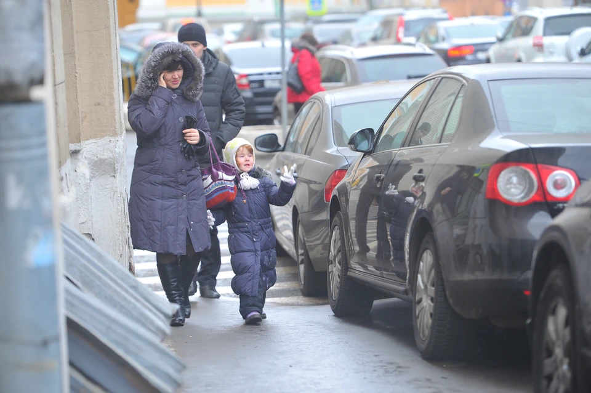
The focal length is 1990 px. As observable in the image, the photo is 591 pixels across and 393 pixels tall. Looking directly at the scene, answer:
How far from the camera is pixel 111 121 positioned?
14.9 m

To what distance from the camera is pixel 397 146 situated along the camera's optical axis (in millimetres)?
12937

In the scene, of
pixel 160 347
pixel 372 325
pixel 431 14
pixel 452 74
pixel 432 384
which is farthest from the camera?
pixel 431 14

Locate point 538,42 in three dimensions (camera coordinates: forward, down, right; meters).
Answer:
(42.44, -3.29, 5.19)

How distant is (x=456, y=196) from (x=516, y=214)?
724 mm

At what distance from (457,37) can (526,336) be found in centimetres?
3926

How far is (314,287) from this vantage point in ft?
55.8

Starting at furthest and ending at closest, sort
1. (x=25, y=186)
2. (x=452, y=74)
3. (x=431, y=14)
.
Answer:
1. (x=431, y=14)
2. (x=452, y=74)
3. (x=25, y=186)

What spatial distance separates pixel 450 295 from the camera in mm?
9648

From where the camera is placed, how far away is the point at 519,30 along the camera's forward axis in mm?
45000

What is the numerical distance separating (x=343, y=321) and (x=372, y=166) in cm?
147

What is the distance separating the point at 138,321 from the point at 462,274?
1.77 meters

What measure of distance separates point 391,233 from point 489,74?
1.46m

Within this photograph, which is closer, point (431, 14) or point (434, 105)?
point (434, 105)

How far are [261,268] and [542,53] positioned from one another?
2874cm

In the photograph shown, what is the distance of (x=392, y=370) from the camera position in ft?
34.0

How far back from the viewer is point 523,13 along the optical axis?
1805 inches

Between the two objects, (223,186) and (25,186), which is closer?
(25,186)

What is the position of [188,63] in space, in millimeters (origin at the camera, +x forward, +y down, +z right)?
(13758, -917, -742)

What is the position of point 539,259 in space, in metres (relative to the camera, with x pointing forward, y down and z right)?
(8.22, 0.26, 1.01)

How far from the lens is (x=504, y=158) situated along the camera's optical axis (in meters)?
9.12

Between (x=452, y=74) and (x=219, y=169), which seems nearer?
(x=452, y=74)

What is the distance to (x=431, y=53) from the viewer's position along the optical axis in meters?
27.0
